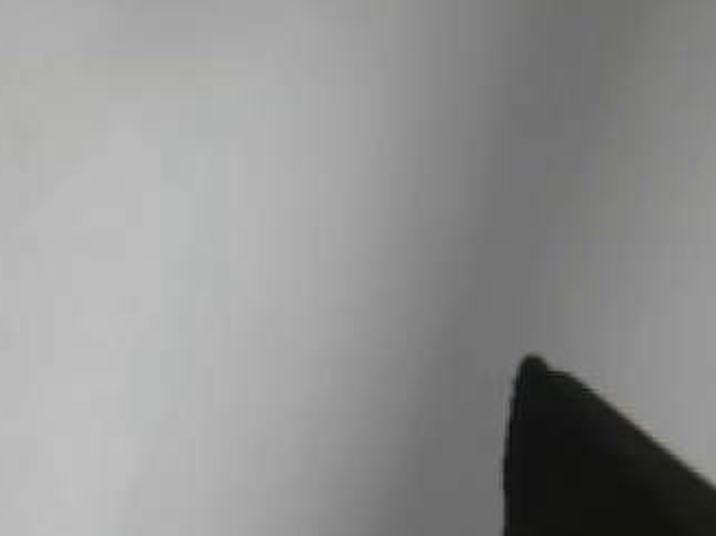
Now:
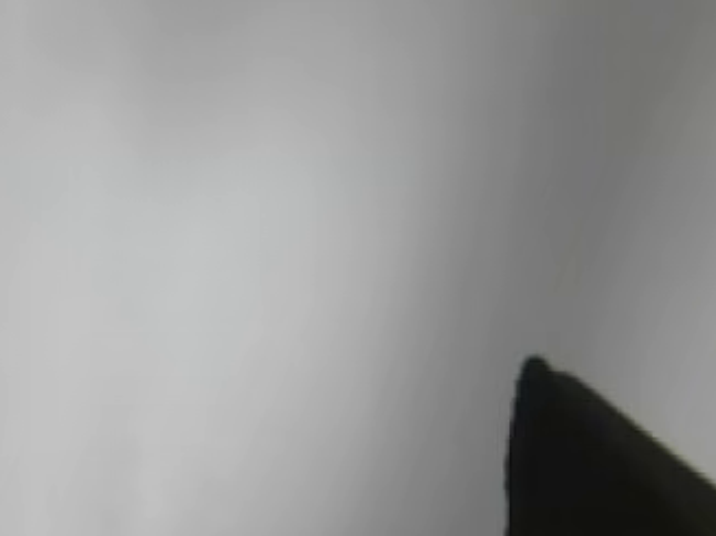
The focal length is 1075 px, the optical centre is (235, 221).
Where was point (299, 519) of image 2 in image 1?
out of view
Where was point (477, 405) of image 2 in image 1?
out of view
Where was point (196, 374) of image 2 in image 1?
out of view
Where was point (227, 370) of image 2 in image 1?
out of view
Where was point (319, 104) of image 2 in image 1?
out of view
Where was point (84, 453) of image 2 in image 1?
out of view
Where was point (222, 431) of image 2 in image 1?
out of view
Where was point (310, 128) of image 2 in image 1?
out of view
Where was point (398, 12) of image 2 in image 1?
out of view
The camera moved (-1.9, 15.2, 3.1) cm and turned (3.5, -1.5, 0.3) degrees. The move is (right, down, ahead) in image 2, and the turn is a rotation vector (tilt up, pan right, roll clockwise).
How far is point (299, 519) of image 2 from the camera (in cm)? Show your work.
Same point in image 1: out of view, so can't triangulate
Depth ≈ 27.9 cm
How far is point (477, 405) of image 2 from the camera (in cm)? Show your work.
Same point in image 1: out of view, so can't triangulate
Depth ≈ 26.9 cm
